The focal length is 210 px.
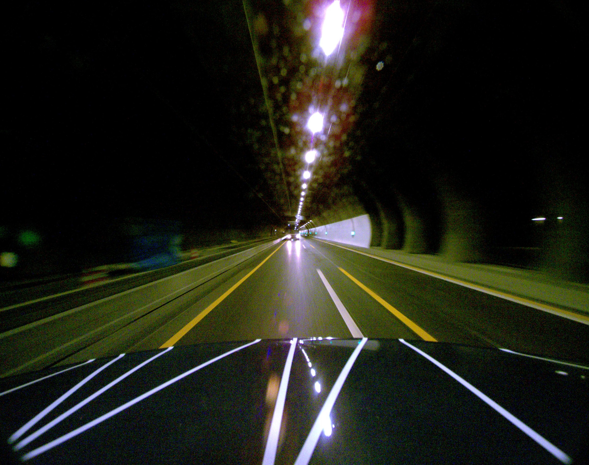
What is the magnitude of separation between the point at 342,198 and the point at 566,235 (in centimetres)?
1702

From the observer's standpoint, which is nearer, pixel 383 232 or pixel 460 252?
pixel 460 252

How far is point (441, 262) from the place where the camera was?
29.5 feet

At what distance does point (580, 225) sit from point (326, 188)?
18534 millimetres

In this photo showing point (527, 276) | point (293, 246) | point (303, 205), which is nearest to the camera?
point (527, 276)

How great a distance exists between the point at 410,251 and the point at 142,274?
1329cm

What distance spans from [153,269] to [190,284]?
5.09 metres

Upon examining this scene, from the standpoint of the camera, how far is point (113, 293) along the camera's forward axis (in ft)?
20.0

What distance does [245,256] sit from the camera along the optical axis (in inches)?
473

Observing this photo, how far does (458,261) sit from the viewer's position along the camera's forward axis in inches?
321

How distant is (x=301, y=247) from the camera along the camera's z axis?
22.9 m

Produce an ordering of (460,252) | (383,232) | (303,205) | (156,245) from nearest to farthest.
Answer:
(460,252) → (156,245) → (383,232) → (303,205)

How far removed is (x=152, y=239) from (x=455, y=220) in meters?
13.1

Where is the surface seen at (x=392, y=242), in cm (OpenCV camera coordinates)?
(691, 53, 1483)

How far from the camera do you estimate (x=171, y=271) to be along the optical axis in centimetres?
952

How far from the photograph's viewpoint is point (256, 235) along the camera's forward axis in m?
53.8

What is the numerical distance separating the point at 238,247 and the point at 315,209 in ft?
66.6

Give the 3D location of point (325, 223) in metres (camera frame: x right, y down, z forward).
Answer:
(6.27, -2.34, 43.02)

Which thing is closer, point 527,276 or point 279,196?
point 527,276

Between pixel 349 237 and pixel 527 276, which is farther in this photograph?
pixel 349 237

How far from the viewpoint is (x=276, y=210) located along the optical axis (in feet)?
182

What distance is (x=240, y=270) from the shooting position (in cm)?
947

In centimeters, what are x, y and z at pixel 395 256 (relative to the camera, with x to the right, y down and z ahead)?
(590, 131, 1225)
